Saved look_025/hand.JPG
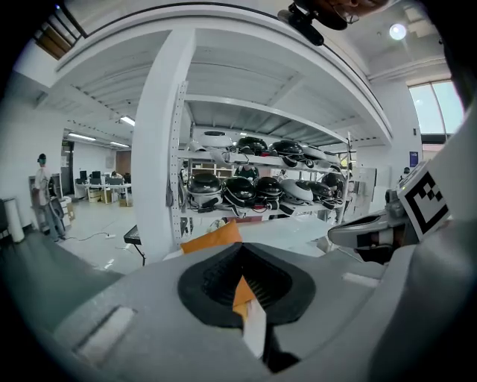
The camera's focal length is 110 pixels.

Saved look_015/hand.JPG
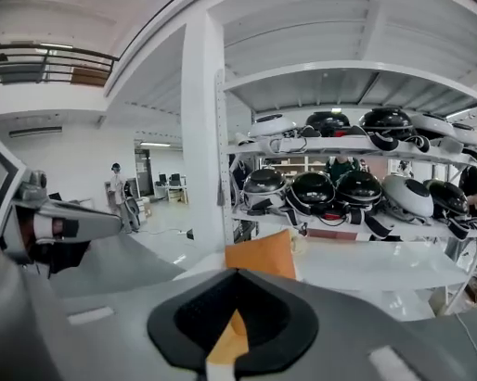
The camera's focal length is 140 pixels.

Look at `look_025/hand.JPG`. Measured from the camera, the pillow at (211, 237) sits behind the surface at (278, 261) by 57.9 centimetres.
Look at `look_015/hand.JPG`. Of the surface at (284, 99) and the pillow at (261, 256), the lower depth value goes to the pillow at (261, 256).
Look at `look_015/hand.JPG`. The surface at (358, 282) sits 59.2 centimetres from the camera.
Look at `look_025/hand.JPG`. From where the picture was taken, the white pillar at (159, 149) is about 56.7 centimetres away.
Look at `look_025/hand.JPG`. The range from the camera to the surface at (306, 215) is 174.5 centimetres.
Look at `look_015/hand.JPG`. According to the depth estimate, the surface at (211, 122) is 83.7 centimetres from the camera.
